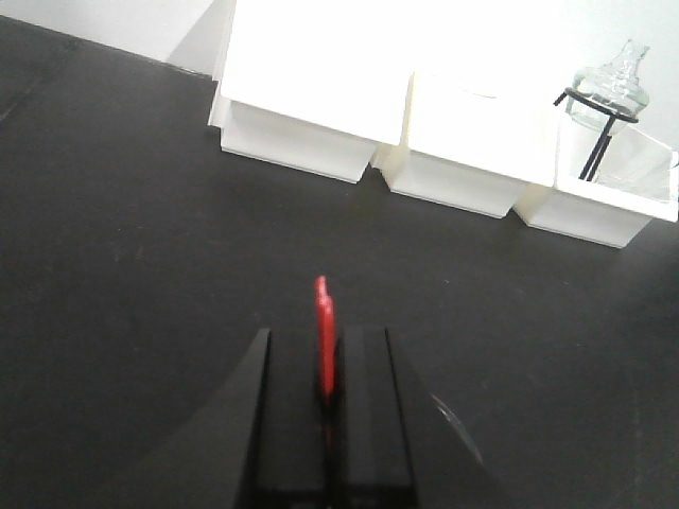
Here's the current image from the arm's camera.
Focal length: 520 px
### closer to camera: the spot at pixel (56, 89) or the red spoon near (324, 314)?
The red spoon near (324, 314).

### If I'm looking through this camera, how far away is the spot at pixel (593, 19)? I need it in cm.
About 65.5 centimetres.

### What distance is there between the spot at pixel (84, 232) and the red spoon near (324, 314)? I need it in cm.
About 23.9 centimetres.

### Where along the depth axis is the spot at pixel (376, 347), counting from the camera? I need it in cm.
About 11.3 centimetres.

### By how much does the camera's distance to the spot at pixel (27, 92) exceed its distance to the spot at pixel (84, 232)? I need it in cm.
About 11.9 centimetres.

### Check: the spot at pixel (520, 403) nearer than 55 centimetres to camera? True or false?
True.

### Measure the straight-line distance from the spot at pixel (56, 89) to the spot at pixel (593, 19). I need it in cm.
About 61.4 centimetres.

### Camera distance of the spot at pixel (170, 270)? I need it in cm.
About 29.7 centimetres.

